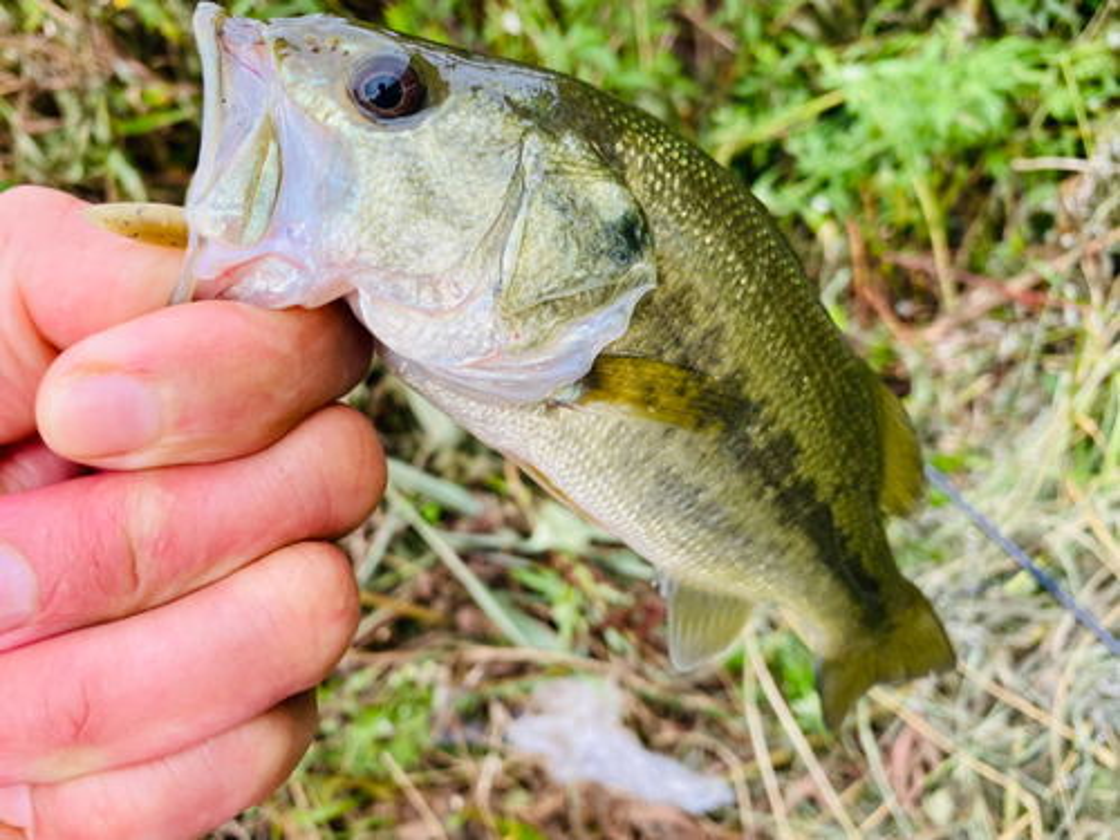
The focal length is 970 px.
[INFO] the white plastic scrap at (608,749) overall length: 9.0 centimeters
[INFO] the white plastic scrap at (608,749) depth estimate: 39.8 centimeters
